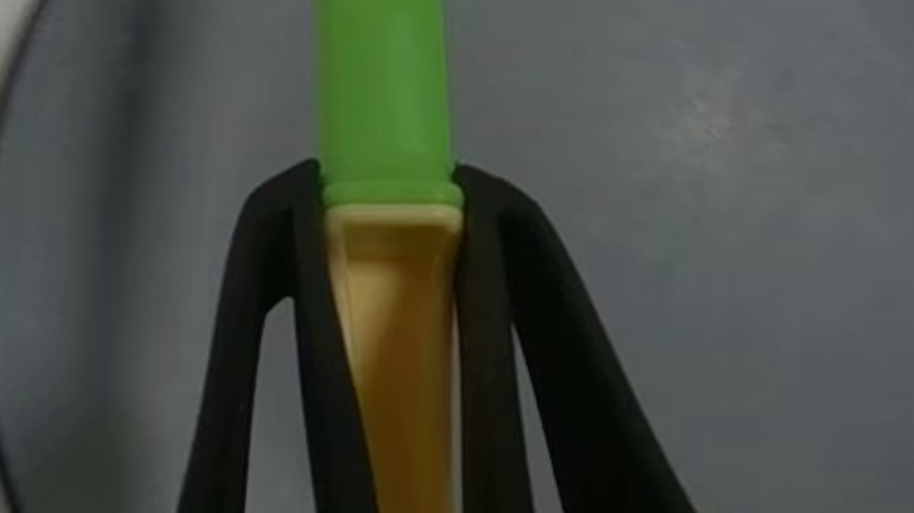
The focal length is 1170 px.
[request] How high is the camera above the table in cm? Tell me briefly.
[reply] It's 21.9 centimetres up.
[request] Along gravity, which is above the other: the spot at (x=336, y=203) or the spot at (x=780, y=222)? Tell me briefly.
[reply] The spot at (x=336, y=203) is higher.
